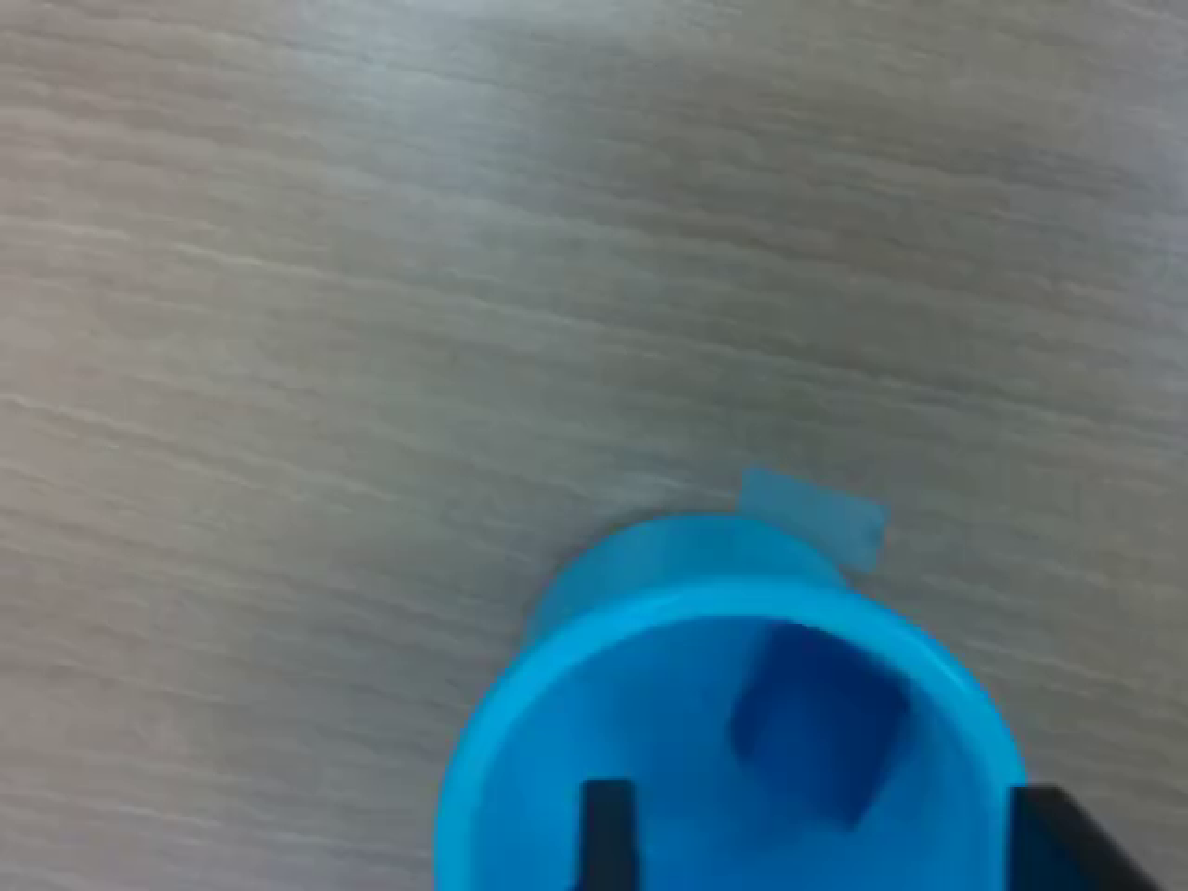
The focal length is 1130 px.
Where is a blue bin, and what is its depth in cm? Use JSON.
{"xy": [802, 743], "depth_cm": 25.6}
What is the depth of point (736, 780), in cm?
25.9
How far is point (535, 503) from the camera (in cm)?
25.3
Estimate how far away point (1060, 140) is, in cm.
23.6
